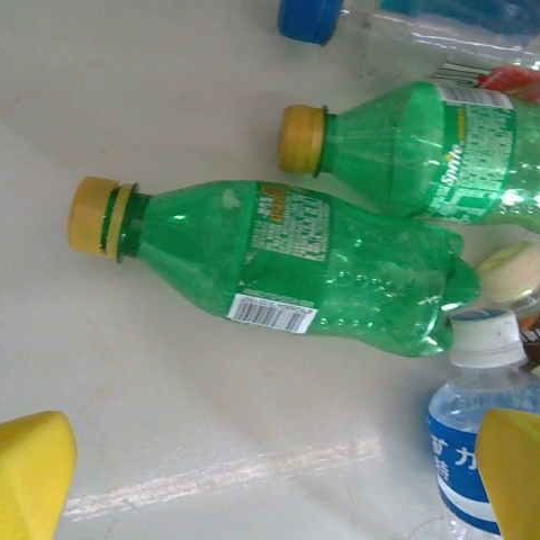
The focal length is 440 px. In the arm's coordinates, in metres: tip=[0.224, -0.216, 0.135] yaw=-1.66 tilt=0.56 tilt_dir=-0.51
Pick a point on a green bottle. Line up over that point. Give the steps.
Green bottle: at (302, 266)
Going straight down, the gripper lands at: (212, 358)
Offset right in the picture ≈ 0.026 m
Offset up in the picture ≈ 0.039 m
Picture right, in the arm's axes = (cos(yaw), sin(yaw)) = (cos(-1.66), sin(-1.66)) = (-0.089, -0.996)
Picture up, in the arm's axes = (-sin(yaw), cos(yaw)) = (0.996, -0.089)
Move = offset right · picture right + offset up · picture up = 0.026 · (-0.089, -0.996) + 0.039 · (0.996, -0.089) = (0.037, -0.029) m
Goal = tip + move = (0.224, -0.216) + (0.037, -0.029) = (0.261, -0.245) m
Distance to move = √(0.037² + (-0.029)²) = 0.047 m
Lined up before moving (within 0.02 m)? 0.047 ≥ 0.02, so no
